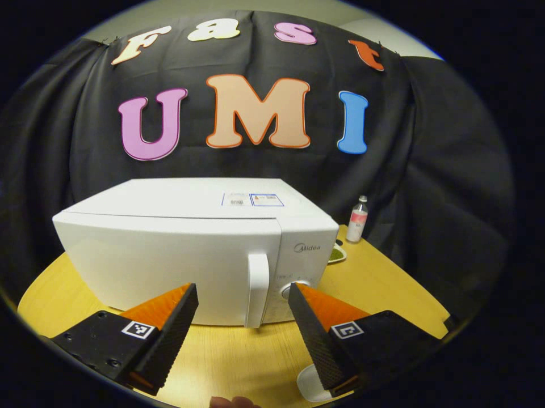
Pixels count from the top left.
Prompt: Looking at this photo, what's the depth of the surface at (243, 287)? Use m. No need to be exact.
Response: about 0.19m

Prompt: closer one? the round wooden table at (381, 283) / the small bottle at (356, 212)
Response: the round wooden table

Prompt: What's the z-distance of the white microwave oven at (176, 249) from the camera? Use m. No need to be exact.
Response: about 0.16m

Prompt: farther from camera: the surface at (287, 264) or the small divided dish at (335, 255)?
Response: the small divided dish at (335, 255)

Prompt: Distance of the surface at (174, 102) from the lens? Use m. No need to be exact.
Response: about 0.46m

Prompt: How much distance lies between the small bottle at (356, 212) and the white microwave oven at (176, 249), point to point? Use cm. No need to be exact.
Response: about 55cm

